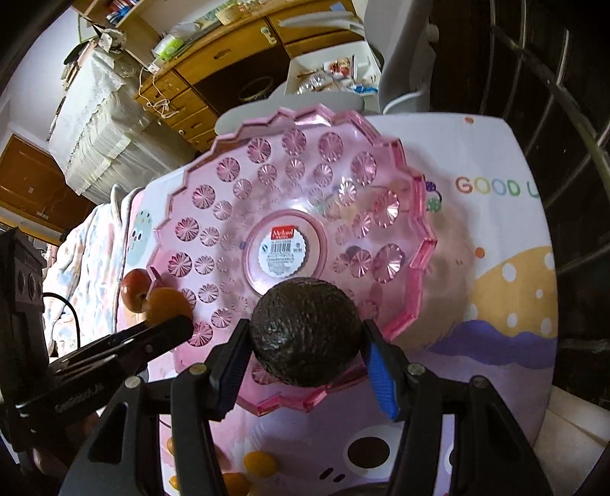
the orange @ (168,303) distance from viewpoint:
0.145 m
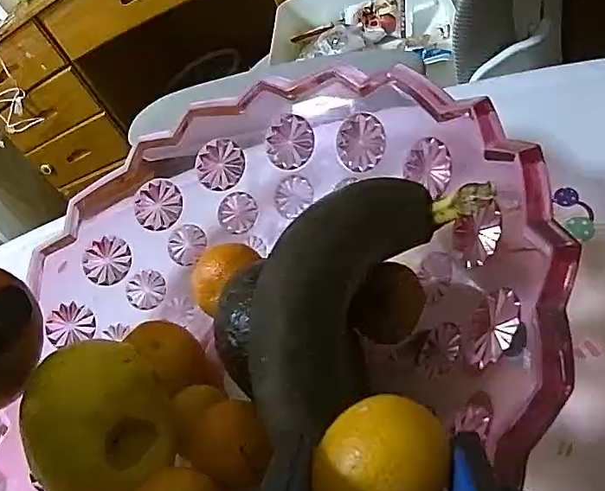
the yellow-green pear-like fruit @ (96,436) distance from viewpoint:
0.176 m
